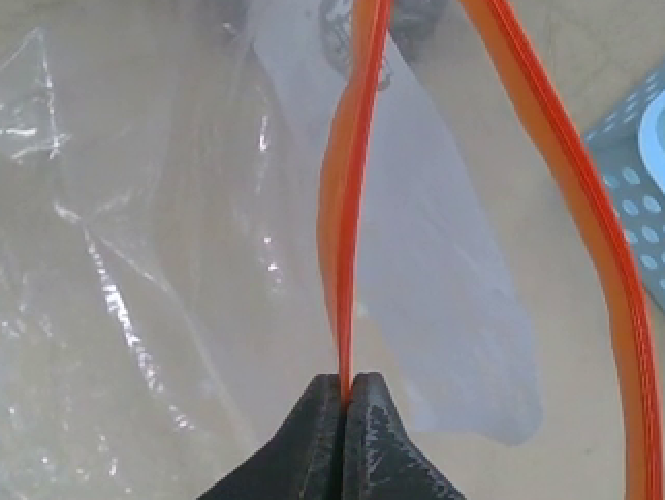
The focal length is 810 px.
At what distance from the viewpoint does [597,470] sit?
0.365 meters

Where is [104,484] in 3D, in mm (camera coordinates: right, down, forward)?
(-87, 90, 315)

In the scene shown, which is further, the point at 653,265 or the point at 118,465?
the point at 653,265

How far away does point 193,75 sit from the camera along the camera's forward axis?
0.321 metres

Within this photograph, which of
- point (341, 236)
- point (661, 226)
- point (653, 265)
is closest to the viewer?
point (341, 236)

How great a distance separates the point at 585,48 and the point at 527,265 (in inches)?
4.34

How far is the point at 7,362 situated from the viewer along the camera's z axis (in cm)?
31.1

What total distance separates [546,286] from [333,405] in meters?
0.262

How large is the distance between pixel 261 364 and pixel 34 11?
16.5cm

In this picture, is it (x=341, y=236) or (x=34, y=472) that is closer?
(x=341, y=236)

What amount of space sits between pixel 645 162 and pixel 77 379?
229mm

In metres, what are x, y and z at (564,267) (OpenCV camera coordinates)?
(0.109, 0.008, 0.368)

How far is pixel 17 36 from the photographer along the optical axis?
0.321m

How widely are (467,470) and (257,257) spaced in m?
0.132

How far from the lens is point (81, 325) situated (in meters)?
0.317

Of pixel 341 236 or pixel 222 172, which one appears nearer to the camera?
pixel 341 236

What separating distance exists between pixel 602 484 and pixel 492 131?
0.172 meters

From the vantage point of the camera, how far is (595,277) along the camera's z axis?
37.1 cm

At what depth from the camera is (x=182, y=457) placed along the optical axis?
1.054ft

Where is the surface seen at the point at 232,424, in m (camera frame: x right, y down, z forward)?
(-0.040, 0.070, 0.324)

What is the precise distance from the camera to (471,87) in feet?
1.194

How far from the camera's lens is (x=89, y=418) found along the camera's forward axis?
31.6cm

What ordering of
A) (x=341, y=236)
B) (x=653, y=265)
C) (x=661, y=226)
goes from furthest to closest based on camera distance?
1. (x=653, y=265)
2. (x=661, y=226)
3. (x=341, y=236)
